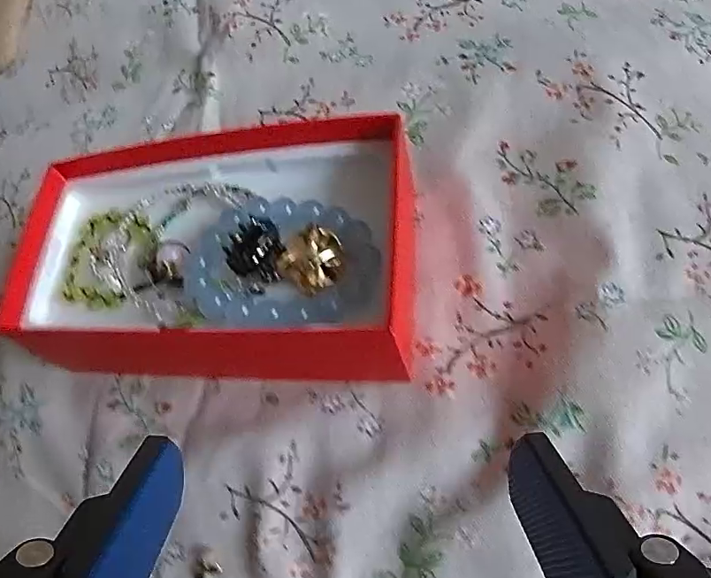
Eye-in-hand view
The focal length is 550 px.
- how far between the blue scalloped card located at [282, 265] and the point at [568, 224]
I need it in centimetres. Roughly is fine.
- 12 centimetres.
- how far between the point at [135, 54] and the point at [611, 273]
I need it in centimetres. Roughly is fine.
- 33 centimetres.
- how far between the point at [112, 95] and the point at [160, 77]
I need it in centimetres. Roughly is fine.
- 4 centimetres.
